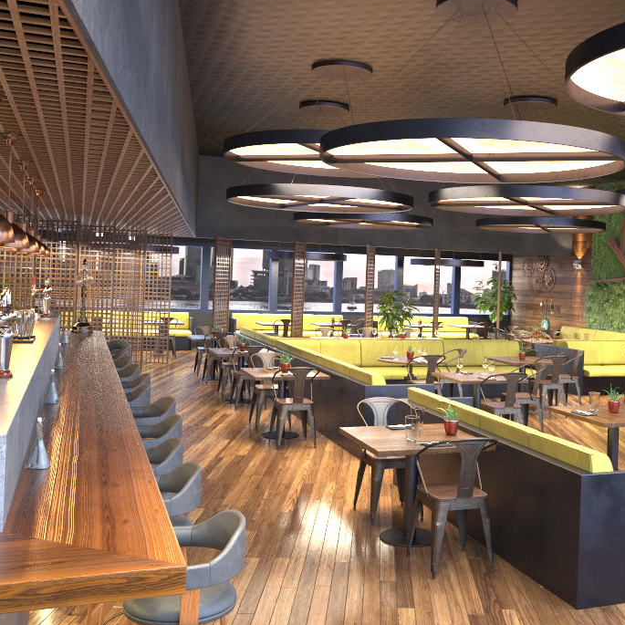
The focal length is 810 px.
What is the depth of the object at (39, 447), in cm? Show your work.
Edges: (41, 417), (29, 468)
Physical size ≈ 21.7 cm
Size in pixels = √((41 - 29)² + (468 - 417)²) = 52 px
Depth = focal length × physical size / size in pixels = 810 × 21.7 / 52 = 338.0 cm
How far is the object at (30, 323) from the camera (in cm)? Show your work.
Edges: (31, 308), (29, 338)
Physical size ≈ 21.4 cm
Size in pixels = √((31 - 29)² + (338 - 308)²) = 30 px
Depth = focal length × physical size / size in pixels = 810 × 21.4 / 30 = 577.8 cm
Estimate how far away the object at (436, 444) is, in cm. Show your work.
Edges: (422, 445), (451, 443)
Physical size ≈ 20.9 cm
Size in pixels = √((451 - 422)² + (445 - 443)²) = 29 px
Depth = focal length × physical size / size in pixels = 810 × 20.9 / 29 = 583.8 cm
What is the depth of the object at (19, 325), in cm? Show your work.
Edges: (20, 310), (17, 337)
Physical size ≈ 19.7 cm
Size in pixels = √((20 - 17)² + (337 - 310)²) = 27 px
Depth = focal length × physical size / size in pixels = 810 × 19.7 / 27 = 591.0 cm
